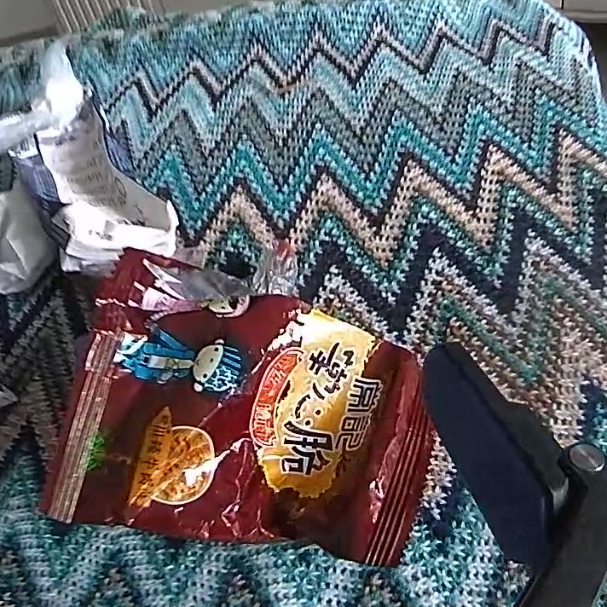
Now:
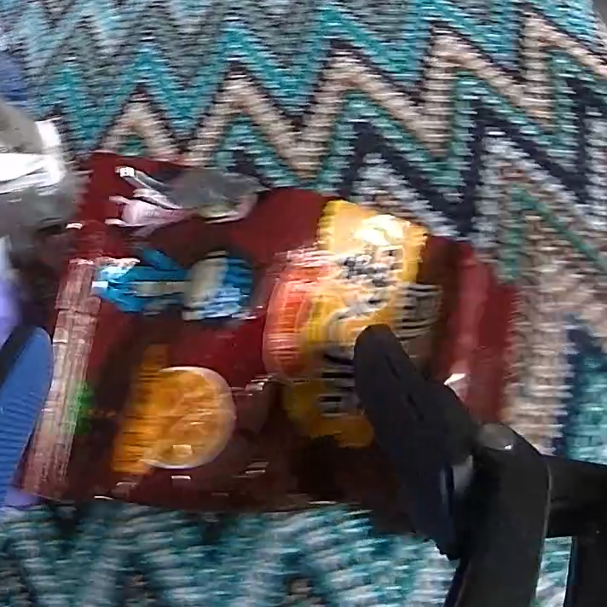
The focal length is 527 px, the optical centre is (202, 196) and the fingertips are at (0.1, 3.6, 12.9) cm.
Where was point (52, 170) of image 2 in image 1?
[171, 245]
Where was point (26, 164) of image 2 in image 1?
[152, 237]
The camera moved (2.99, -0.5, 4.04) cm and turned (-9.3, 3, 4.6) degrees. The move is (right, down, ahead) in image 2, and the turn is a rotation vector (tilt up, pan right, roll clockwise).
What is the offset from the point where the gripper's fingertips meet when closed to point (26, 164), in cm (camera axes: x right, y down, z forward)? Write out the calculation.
Match in image 1: (152, 237)
Lens distortion: too large to triangulate
Depth ≈ 18.0 cm
Right of the camera ≈ -6.3 cm
Down from the camera ≈ -1.1 cm
Offset = (right, down, depth) − fingertips = (-6.3, -1.1, 18.0) − (0.1, 3.6, 12.9) = (-6.4, -4.7, 5.1) cm
Between the fingers? no
